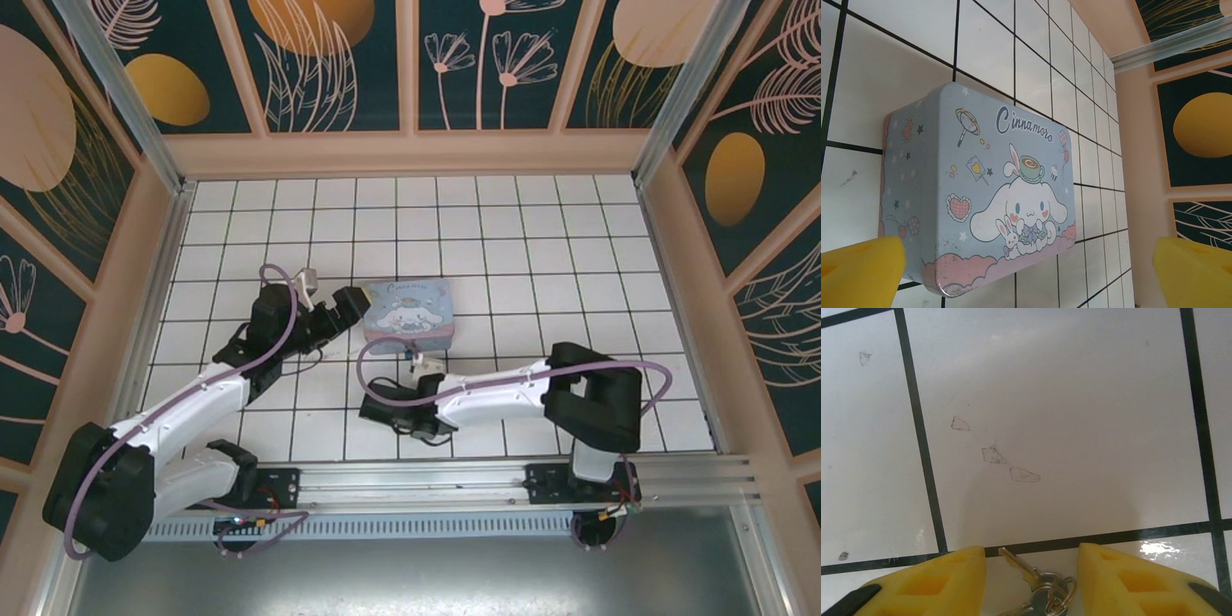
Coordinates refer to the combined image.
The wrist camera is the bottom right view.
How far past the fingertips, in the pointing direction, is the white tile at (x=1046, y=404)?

About 0.02 meters.

